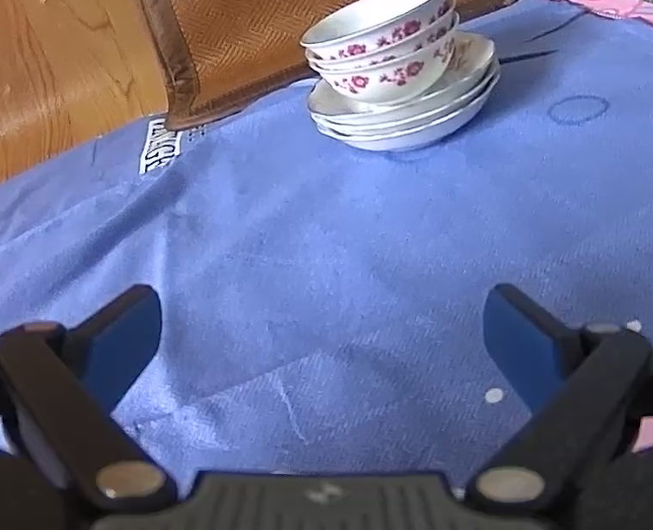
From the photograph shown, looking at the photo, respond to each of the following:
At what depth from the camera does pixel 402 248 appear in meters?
0.292

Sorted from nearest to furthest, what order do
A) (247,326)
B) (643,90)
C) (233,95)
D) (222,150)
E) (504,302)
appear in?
(504,302) → (247,326) → (643,90) → (222,150) → (233,95)

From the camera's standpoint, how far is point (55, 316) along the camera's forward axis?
338 millimetres

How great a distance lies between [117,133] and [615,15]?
18.92 inches

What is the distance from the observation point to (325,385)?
241 millimetres

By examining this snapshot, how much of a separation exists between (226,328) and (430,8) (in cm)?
19.3

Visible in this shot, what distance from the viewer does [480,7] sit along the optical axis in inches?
20.43

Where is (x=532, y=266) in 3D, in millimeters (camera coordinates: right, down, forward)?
(83, 3, 252)

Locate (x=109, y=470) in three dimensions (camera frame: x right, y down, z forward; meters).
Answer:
(-0.022, 0.022, 0.063)

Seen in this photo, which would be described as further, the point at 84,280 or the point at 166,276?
the point at 84,280

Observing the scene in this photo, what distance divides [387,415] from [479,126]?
0.645ft

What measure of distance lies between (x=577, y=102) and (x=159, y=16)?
1.570 ft

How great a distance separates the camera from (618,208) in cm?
25.8

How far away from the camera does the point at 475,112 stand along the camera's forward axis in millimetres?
342

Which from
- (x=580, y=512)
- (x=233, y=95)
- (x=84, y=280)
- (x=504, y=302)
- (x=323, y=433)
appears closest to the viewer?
(x=580, y=512)

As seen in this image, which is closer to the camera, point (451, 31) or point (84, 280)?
point (451, 31)

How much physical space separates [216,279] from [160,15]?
439 mm

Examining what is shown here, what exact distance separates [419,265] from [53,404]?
21.9 centimetres

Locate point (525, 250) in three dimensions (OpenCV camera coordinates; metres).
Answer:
(0.083, -0.004, 0.261)

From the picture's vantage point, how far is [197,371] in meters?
0.269

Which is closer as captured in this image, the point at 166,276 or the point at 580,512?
the point at 580,512

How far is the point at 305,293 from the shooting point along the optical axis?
0.291 metres

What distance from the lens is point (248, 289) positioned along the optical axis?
0.306m
